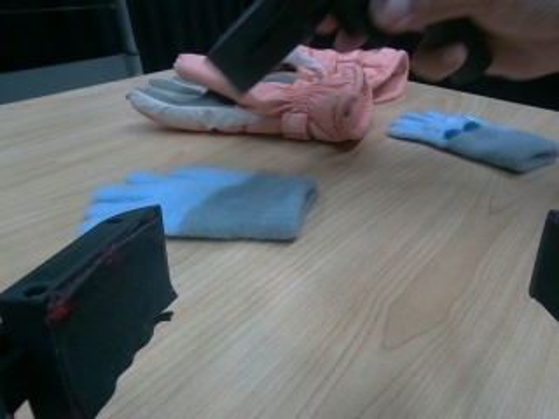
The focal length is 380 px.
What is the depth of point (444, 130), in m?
0.331
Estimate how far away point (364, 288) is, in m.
0.181
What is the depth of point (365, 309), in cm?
17.0
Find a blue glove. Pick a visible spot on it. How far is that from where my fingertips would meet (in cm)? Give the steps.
Where the fingertips would meet: at (346, 234), depth ≈ 11.4 cm
Blue glove: at (222, 205), depth ≈ 22.2 cm
Ahead = object depth - fingertip depth = 22.2 - 11.4 = 10.8 cm
Right of the fingertips ≈ -6.3 cm
Down from the fingertips ≈ -1.0 cm
Distance = √(ahead² + right² + down²) = √(10.8² + (-6.3)² + (-1.0)²) = 12.5 cm
